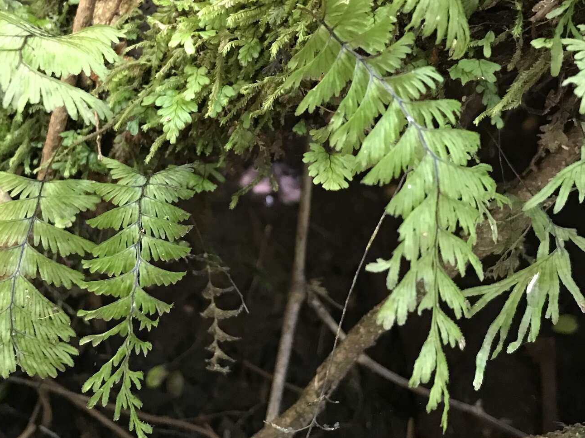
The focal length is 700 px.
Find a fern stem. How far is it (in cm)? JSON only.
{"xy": [19, 267], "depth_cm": 17.3}
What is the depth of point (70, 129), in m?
0.199
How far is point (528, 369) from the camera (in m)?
0.287
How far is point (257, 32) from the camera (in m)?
0.171
